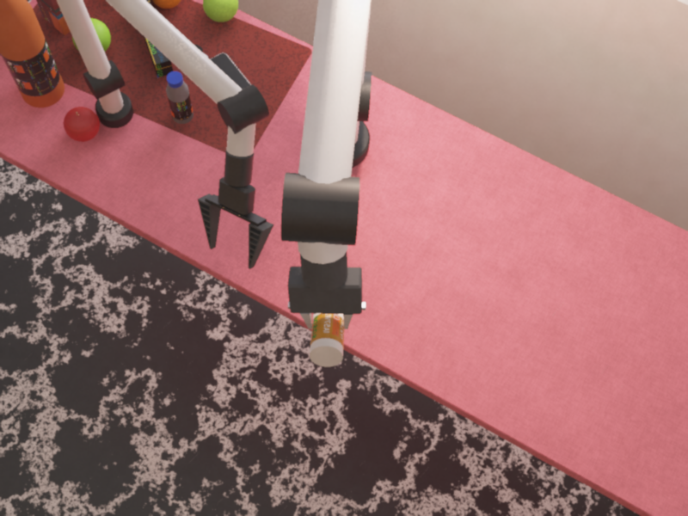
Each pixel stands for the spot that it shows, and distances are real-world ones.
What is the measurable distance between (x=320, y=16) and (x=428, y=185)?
24.59 inches

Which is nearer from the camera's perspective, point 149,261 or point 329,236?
point 329,236

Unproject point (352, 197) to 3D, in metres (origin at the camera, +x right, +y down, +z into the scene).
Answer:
(0.011, -0.079, 1.150)

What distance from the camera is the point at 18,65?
166.9 cm

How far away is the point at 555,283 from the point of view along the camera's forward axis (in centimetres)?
168.2

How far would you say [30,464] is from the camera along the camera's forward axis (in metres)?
2.248

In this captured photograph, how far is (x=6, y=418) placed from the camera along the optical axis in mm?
2294

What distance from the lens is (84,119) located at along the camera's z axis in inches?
67.67

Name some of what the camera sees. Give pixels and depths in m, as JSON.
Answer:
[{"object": "bottle", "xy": [179, 98], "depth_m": 1.715}]

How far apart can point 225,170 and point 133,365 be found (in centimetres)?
113.0

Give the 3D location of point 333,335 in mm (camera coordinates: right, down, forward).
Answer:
(-16, 118, 1330)

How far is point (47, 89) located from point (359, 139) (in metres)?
0.632

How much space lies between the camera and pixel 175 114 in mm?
1770

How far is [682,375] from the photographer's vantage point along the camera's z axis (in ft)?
5.302

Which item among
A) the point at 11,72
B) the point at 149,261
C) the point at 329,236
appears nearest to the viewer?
the point at 329,236

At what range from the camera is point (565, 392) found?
62.72 inches

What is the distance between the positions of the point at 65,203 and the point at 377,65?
3.252 feet

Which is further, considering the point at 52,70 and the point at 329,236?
the point at 52,70
